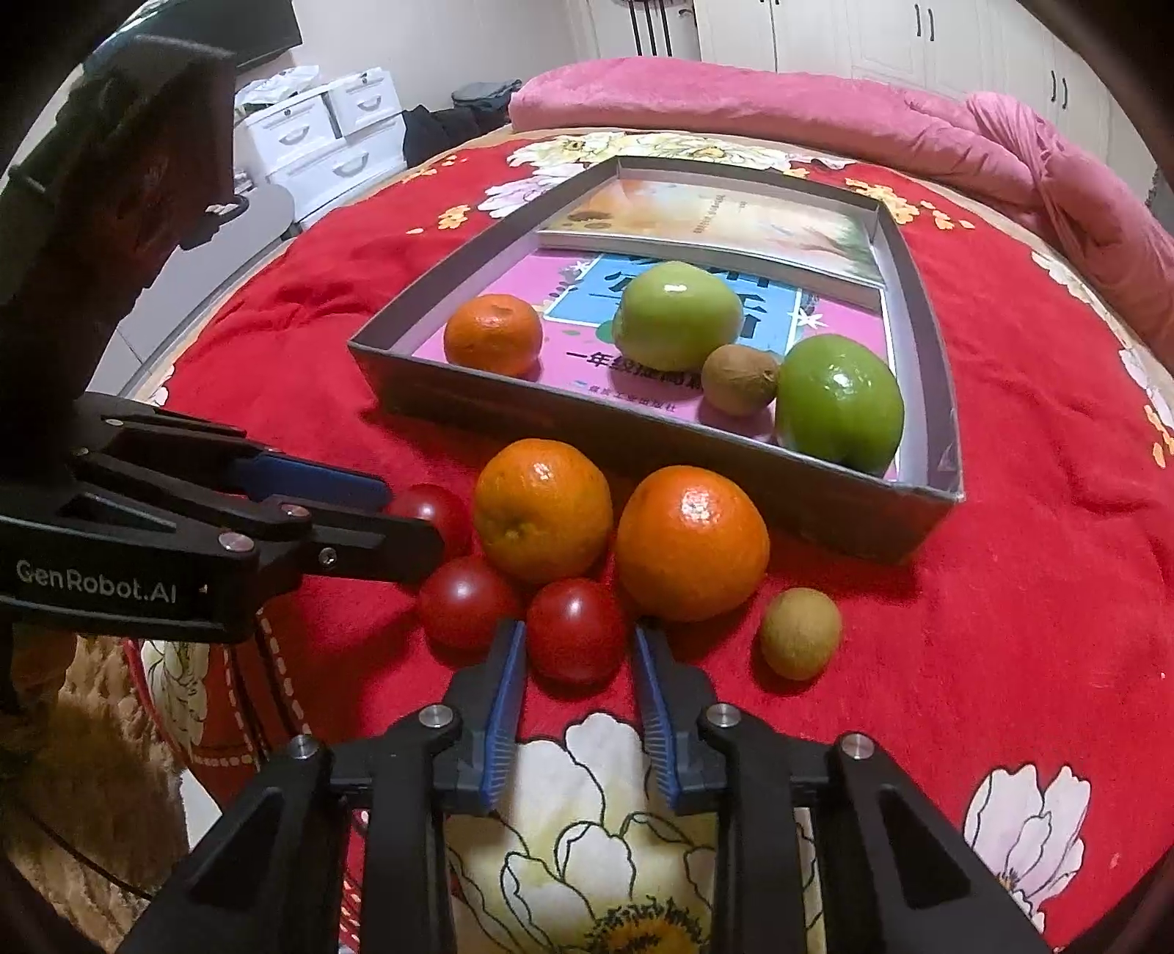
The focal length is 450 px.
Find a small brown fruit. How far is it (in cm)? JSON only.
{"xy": [801, 631], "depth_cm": 9.9}
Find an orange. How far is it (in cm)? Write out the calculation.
Location: (542, 500)
Opposite edges: (524, 440), (559, 580)
Size in the image = sqrt((559 - 524)**2 + (580 - 440)**2) = 144 px
Real size ~ 4.0 cm
Depth = focal length * real size / size in the image = 450 * 4.0 / 144 = 12.5 cm
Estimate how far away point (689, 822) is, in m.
0.089
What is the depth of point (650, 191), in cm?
27.7
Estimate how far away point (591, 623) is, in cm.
11.1
